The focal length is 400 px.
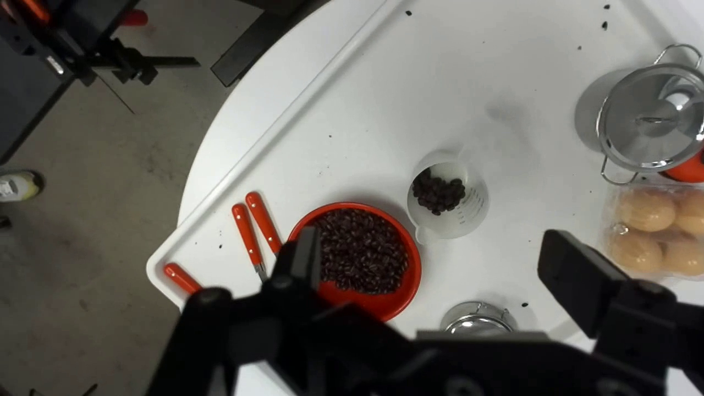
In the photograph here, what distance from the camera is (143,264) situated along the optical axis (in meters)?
1.570

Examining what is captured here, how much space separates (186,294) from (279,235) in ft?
0.559

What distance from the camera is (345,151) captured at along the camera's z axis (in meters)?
0.499

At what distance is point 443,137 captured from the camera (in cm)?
47.8

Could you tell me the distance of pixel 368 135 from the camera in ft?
1.606

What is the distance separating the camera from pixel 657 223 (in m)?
0.400

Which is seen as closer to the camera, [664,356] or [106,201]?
[664,356]

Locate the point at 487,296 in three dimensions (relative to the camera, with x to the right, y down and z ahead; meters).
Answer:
(0.182, 0.130, 0.538)

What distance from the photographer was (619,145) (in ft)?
1.243

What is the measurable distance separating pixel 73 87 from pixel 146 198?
0.441m

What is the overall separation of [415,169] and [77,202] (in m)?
1.516

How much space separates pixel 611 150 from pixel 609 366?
1.218ft

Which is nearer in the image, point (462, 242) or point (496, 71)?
point (496, 71)

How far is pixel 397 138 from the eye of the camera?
48.6 cm

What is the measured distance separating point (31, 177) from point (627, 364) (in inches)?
73.71

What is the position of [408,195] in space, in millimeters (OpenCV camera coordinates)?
(68, -4, 478)

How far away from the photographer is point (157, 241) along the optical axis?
1526 mm

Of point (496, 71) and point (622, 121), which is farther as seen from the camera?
point (496, 71)

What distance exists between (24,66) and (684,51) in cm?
64.5

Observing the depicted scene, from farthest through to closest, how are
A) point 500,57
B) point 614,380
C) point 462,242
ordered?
point 462,242
point 500,57
point 614,380

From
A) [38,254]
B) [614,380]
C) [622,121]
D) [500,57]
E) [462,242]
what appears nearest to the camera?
[614,380]

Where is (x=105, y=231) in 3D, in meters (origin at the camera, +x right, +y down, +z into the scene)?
(-0.940, 0.125, 1.545)

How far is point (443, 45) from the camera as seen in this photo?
0.444 metres
